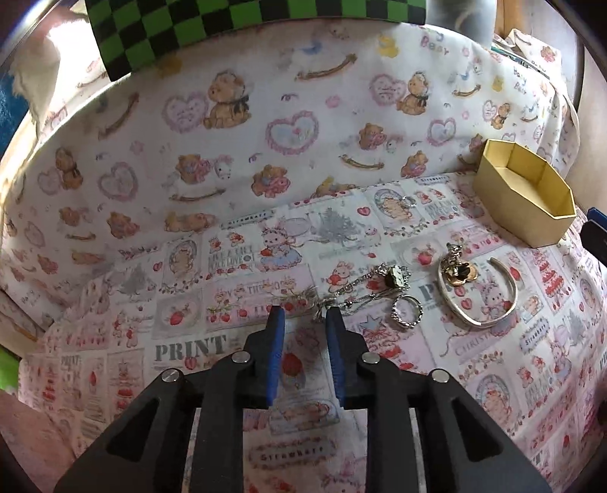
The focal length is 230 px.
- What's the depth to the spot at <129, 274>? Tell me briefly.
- Somewhere near 6.6 in.
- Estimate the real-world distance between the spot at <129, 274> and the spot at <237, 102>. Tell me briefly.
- About 6.6 in apart.
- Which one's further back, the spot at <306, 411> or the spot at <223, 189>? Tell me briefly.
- That's the spot at <223, 189>.
